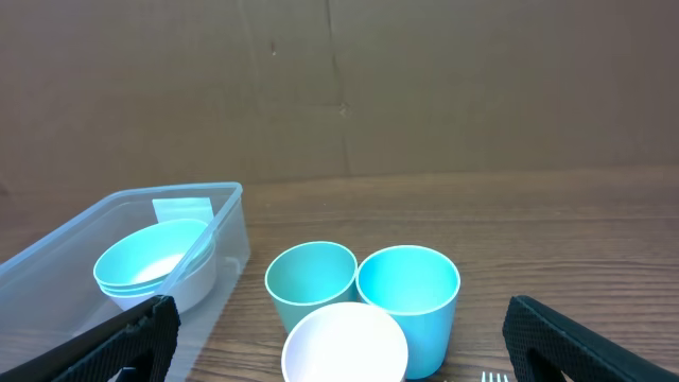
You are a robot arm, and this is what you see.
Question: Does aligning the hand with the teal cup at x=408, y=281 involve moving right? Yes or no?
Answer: yes

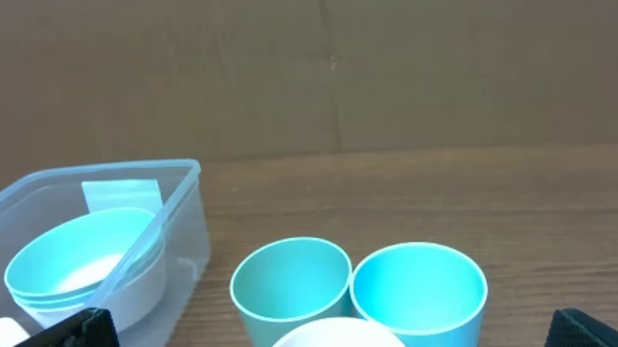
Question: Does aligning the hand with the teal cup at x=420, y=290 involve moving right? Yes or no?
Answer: yes

